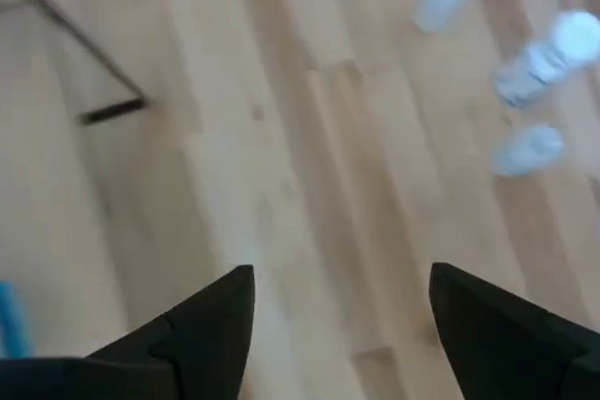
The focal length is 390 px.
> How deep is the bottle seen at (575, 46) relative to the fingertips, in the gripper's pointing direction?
about 21.9 cm
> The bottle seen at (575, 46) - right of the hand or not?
yes
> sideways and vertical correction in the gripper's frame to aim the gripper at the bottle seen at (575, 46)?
right: 19.0 cm / up: 7.5 cm
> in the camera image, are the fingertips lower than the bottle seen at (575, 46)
yes
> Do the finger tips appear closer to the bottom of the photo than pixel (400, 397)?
no
